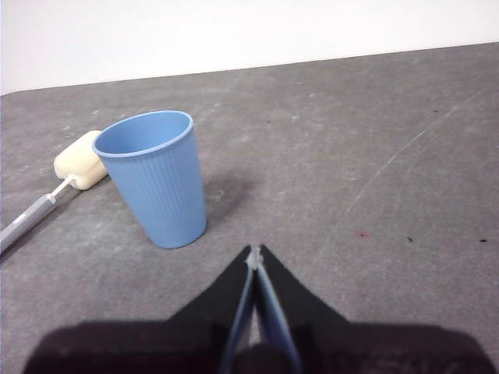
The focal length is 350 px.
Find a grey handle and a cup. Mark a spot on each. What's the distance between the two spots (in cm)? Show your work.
Grey handle: pixel (39, 209), depth ≈ 38.6 cm
Cup: pixel (148, 153), depth ≈ 24.1 cm
Offset in the image plane ≈ 17.0 cm
Depth offset = 38.6 − 24.1 = 14.5 cm
Straight-line distance = √(offset in the image plane² + depth offset²) = √(17.0² + 14.5²) = 22.3 cm
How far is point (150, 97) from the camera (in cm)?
70.0
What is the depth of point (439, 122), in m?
0.43
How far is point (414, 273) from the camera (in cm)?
25.6
